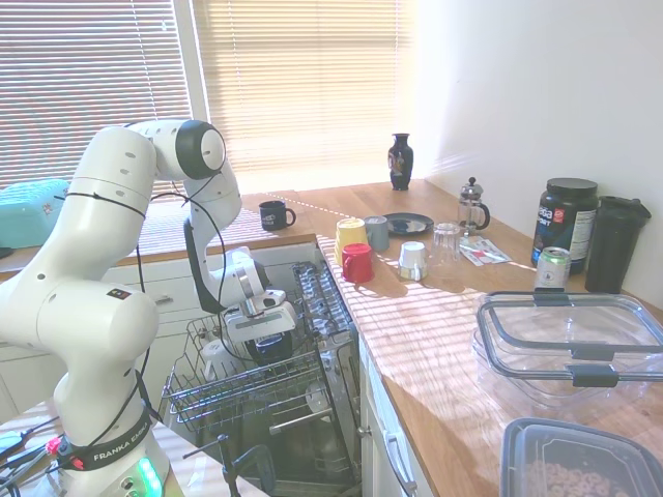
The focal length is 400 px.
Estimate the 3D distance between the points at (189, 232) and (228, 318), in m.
0.341
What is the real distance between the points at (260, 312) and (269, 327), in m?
0.051
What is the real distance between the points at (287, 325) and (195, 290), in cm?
26.8
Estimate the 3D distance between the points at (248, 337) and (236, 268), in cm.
24.2
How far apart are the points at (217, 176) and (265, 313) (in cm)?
43.1
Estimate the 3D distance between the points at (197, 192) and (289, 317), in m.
0.432
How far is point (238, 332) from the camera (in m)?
1.130
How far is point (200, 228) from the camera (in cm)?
86.9
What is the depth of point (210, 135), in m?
0.696
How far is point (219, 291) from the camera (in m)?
0.962
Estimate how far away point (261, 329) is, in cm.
111.4
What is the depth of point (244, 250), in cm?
107.2
